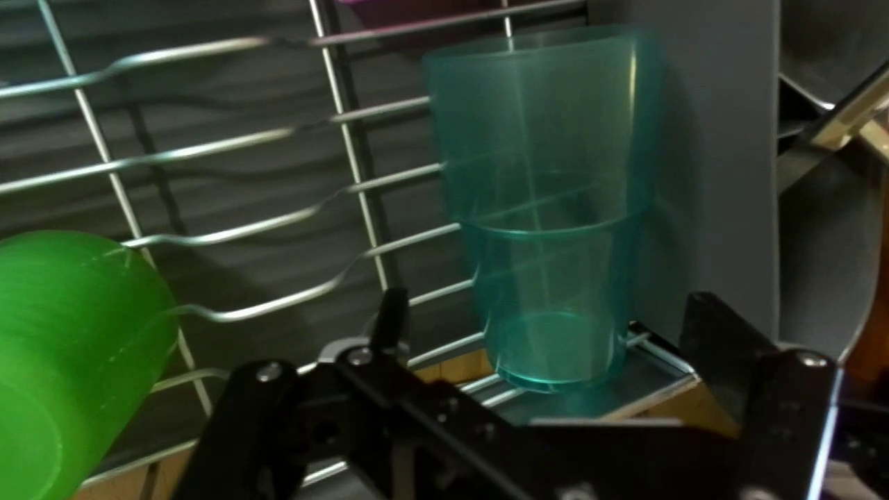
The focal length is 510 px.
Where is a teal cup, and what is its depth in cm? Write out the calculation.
Location: (549, 208)
Opposite edges: (458, 224), (650, 197)
Size in pixels = sqrt((650 - 458)**2 + (224 - 197)**2) = 194 px
True size ~ 7.4 cm
Distance = focal length * true size / size in pixels = 510 * 7.4 / 194 = 19.5 cm
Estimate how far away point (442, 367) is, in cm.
26.8
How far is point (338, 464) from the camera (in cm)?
22.0
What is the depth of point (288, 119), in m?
0.228
